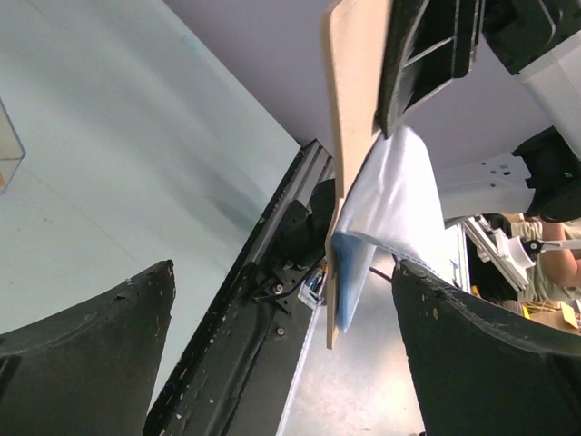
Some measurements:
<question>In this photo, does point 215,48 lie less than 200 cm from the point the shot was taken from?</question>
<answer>Yes</answer>
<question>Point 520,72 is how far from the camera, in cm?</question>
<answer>31.7 cm</answer>
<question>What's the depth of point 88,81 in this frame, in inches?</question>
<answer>18.8 in</answer>
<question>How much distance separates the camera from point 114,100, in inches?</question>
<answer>19.3 in</answer>
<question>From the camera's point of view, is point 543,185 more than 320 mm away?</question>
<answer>Yes</answer>
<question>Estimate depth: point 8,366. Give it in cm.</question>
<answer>5.9 cm</answer>
